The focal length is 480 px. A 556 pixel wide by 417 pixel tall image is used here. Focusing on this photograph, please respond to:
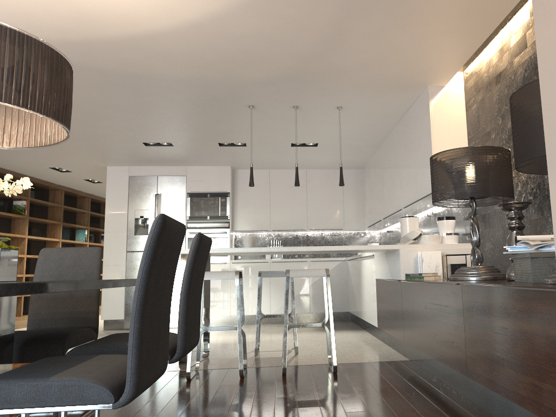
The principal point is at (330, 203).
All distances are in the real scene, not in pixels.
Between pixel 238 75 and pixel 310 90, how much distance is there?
726 mm

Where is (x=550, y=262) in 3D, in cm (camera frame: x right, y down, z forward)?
(113, 30, 246)

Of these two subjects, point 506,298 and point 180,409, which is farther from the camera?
point 180,409

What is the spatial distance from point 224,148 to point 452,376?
15.0 feet

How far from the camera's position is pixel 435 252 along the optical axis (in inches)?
165

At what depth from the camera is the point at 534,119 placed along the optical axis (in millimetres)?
2194

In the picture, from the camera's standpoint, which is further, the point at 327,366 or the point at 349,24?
the point at 327,366

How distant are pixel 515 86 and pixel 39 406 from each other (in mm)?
3461

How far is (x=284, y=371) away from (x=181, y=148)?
156 inches

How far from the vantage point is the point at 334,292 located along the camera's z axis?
754 centimetres

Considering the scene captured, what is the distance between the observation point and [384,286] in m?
4.93

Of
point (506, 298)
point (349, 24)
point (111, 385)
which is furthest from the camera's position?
point (349, 24)

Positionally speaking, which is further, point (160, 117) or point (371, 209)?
point (371, 209)

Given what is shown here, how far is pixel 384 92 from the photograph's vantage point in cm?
467

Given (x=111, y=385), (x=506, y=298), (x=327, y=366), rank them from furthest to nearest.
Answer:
1. (x=327, y=366)
2. (x=506, y=298)
3. (x=111, y=385)

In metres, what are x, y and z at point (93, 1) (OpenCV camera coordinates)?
(-1.50, -1.28, 3.02)

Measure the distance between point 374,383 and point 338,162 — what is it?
4.67 metres

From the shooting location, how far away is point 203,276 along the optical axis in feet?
7.95

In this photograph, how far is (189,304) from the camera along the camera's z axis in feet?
7.04

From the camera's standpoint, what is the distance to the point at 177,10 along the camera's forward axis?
10.3 ft

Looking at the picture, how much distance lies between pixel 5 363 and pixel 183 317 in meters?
0.89

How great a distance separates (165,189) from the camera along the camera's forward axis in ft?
24.6

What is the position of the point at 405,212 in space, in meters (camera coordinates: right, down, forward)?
(0.92, 0.11, 5.81)
